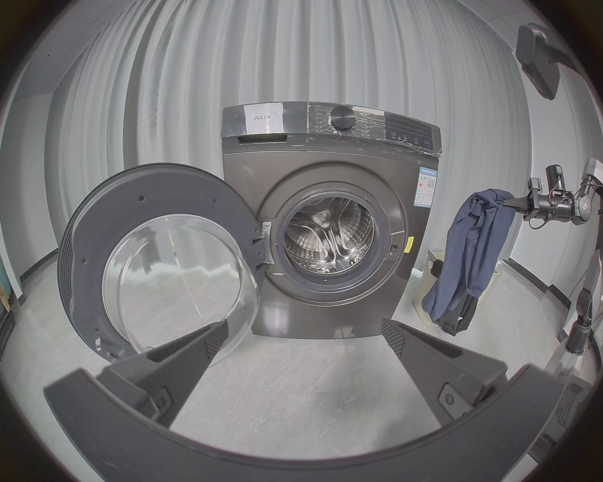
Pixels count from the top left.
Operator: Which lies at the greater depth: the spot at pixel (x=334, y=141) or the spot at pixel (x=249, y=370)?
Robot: The spot at pixel (x=249, y=370)
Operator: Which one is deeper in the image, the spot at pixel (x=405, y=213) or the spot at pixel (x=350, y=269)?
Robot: The spot at pixel (x=350, y=269)
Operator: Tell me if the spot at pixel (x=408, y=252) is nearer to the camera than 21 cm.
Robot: No
